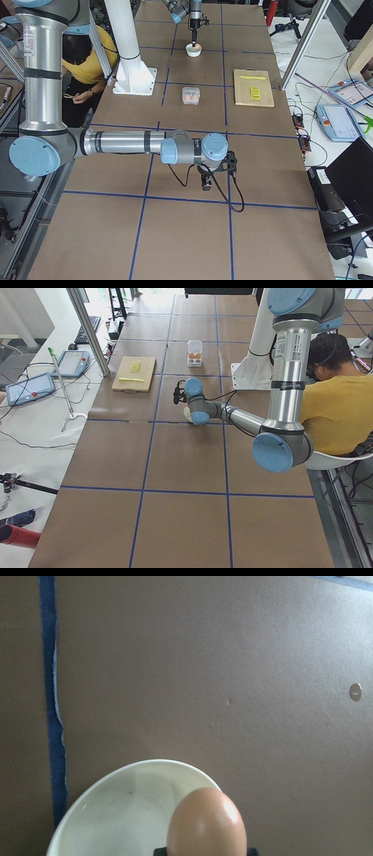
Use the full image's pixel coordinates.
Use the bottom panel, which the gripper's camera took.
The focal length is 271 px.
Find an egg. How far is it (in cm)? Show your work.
Pixel: (206, 821)
Endpoints: (171, 821), (243, 821)
Apparent size = 243 − 171 = 72 px
Physical size ≈ 4.1 cm
Depth = focal length × physical size / apparent size = 271 × 4.1 / 72 = 15.4 cm
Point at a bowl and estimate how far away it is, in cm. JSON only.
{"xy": [110, 809], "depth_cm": 19.4}
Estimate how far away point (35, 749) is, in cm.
17.7
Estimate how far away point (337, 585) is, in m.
0.309
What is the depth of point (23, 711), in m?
0.174
